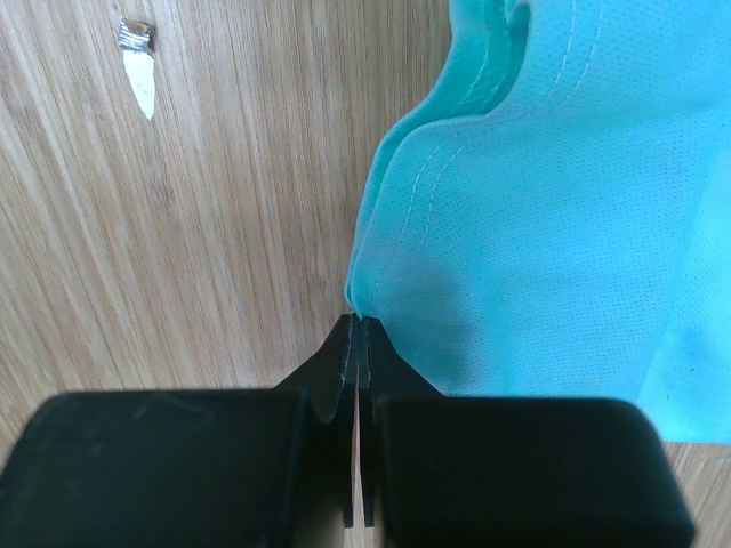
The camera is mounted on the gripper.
- point <330, 194> z-depth: 13.0 cm
- camera depth of point <95, 309>: 13.7 cm
- point <452, 279> camera distance: 14.2 cm
- camera range to point <514, 90>: 10.6 cm
- depth reading for point <321, 246>: 13.7 cm
